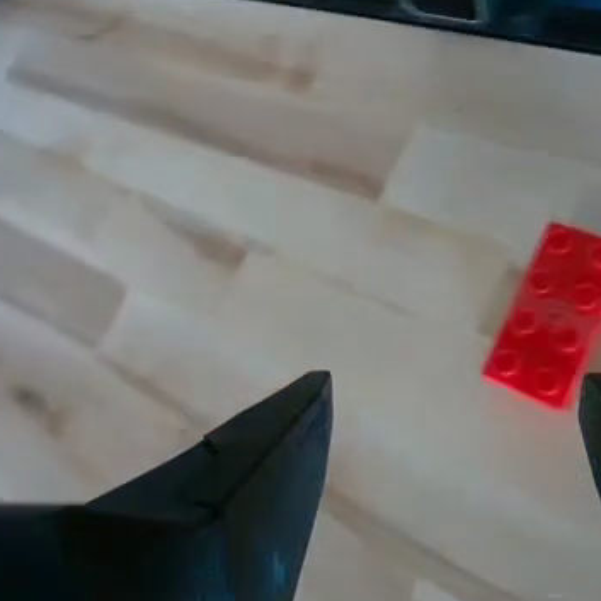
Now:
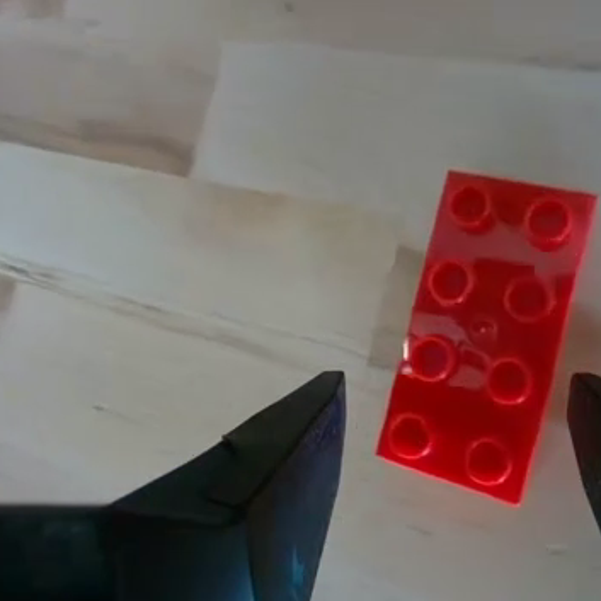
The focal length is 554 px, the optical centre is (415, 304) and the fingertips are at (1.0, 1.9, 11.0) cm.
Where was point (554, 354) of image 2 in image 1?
[595, 328]
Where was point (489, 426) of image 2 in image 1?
[552, 363]
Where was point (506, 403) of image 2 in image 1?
[564, 350]
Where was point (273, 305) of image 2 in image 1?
[420, 289]
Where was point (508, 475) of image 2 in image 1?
[557, 391]
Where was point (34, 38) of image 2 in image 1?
[286, 102]
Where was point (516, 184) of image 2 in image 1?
[587, 234]
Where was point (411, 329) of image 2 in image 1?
[512, 306]
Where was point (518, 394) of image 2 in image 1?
[572, 346]
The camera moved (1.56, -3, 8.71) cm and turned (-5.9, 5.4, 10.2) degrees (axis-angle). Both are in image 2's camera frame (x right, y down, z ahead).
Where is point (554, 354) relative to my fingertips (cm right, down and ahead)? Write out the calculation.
Same point in image 1: (595, 328)
Lens distortion: small
Corrected for the turn = (595, 328) rotated by (5.9, -5.4, -10.2) degrees = (536, 244)
Parallax in y = 244 − 354 = -110 px
Pixels from centre = 244 − 304 = -60 px
Depth = (focal length × move down − pixels from centre × move ahead) / parallax = (554 × (-3) − (-60) × 8.71) / (-110) = (-1662 − (-522.6)) / (-110) = -1139.4 / (-110) = 10.4 cm
Right of the camera = (x − centre x) × depth / focal length = (554 − 415) × 10.4 / 554 = 2.6 cm
Down from the camera = (y − centre y) × depth / focal length = (354 − 304) × 10.4 / 554 = 0.9 cm
From the fingertips = (right, down, depth) − fingertips = (2.6, 0.9, 10.4) − (1.0, 1.9, 11.0) = (1.6, -1.0, -0.6) cm
Would closing now pinch that exact spot? maybe
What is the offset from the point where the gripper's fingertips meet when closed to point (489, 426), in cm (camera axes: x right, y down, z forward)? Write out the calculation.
Same point in image 1: (552, 363)
Lens distortion: small
Corrected for the turn = (552, 363) rotated by (5.9, -5.4, -10.2) degrees = (501, 285)
Parallax in y = 285 − 426 = -141 px
Pixels from centre = 285 − 304 = -19 px
Depth = (focal length × move down − pixels from centre × move ahead) / parallax = (554 × (-3) − (-19) × 8.71) / (-141) = (-1662 − (-165.49)) / (-141) = -1496.51 / (-141) = 10.6 cm
Right of the camera = (x − centre x) × depth / focal length = (489 − 415) × 10.6 / 554 = 1.4 cm
Down from the camera = (y − centre y) × depth / focal length = (426 − 304) × 10.6 / 554 = 2.3 cm
From the fingertips = (right, down, depth) − fingertips = (1.4, 2.3, 10.6) − (1.0, 1.9, 11.0) = (0.4, 0.4, -0.4) cm
Would closing now pinch that exact spot? yes
